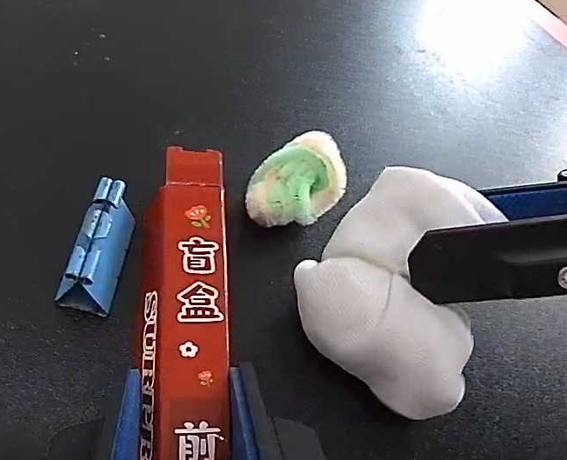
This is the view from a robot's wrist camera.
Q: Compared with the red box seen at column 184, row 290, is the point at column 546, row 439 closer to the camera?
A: No
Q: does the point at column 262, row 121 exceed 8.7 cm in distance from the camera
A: Yes
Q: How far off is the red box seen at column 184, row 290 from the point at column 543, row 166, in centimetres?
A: 20 cm or so.
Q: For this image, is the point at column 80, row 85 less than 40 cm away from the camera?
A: Yes
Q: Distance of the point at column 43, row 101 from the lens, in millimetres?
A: That's 174 mm.
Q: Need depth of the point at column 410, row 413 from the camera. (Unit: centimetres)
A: 13 cm, roughly.
